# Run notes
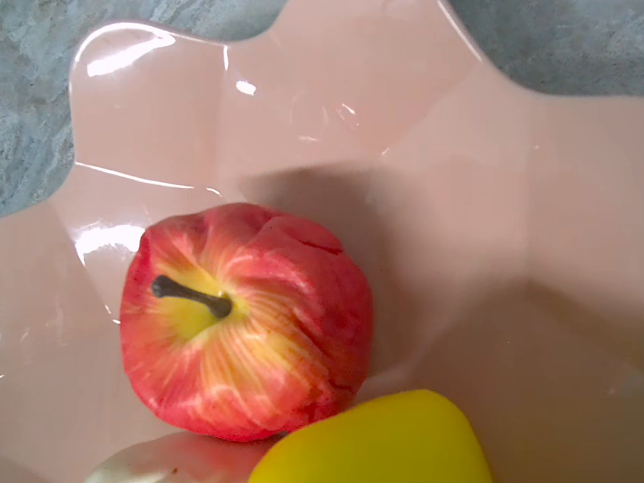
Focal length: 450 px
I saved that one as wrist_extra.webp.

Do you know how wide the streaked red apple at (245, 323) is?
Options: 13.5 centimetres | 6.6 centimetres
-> 6.6 centimetres
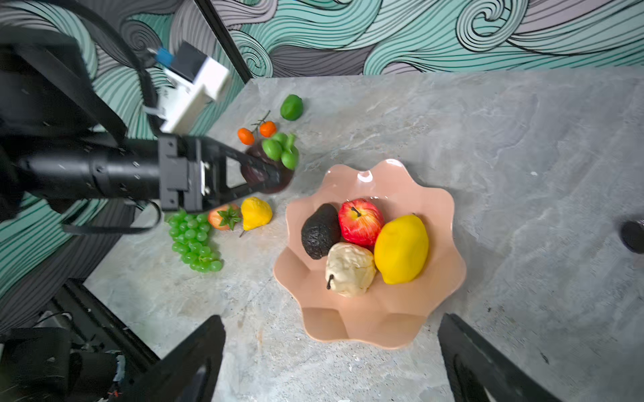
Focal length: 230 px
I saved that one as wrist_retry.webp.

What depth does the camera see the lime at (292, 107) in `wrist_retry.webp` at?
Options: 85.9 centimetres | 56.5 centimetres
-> 56.5 centimetres
